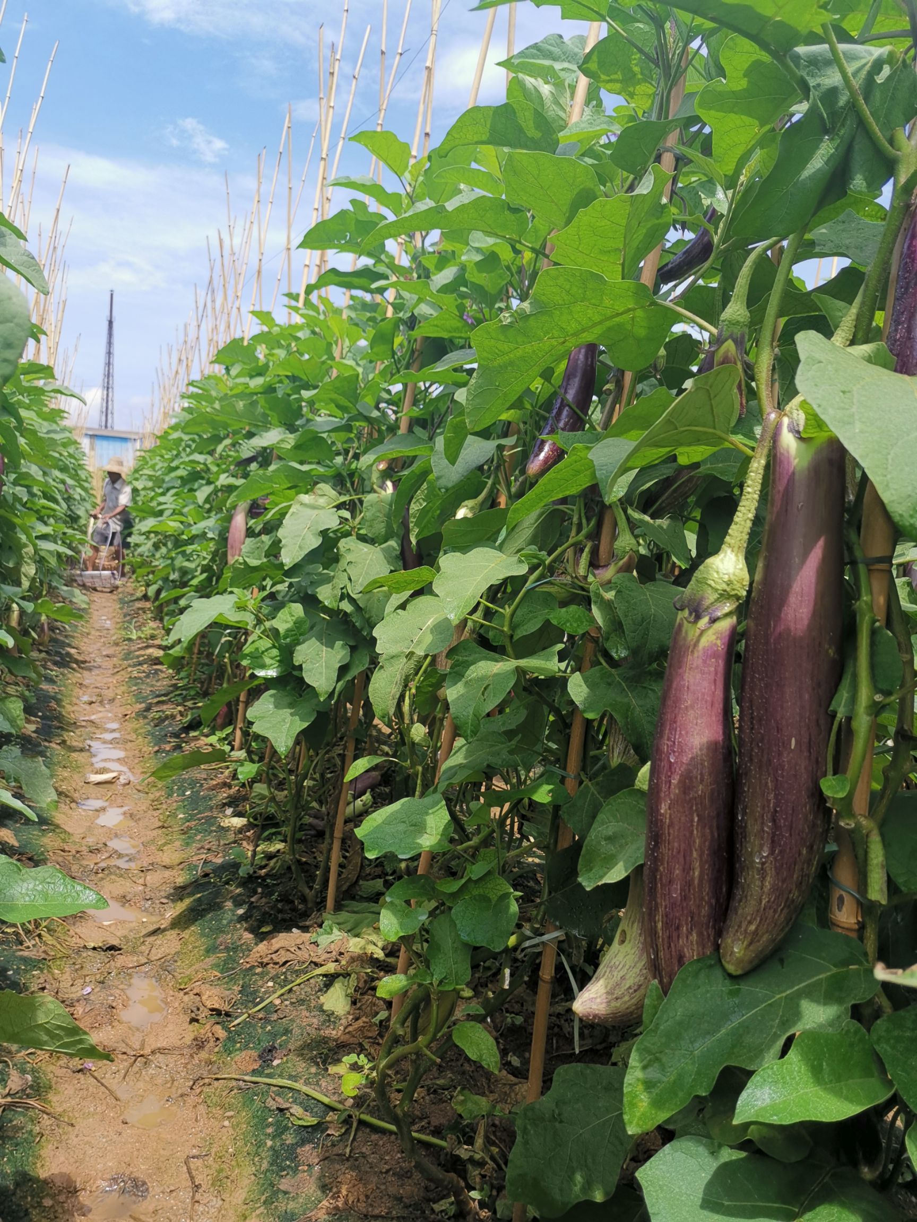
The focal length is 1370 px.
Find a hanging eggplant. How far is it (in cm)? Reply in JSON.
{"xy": [698, 754], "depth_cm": 74.1}
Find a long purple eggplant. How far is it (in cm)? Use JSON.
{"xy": [789, 696], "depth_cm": 72.3}
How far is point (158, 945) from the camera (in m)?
2.225
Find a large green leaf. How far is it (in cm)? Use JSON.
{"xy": [740, 1018], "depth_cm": 75.9}
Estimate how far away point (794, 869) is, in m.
0.728
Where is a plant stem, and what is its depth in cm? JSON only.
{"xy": [319, 1100], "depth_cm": 163.8}
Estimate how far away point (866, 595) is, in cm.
75.3
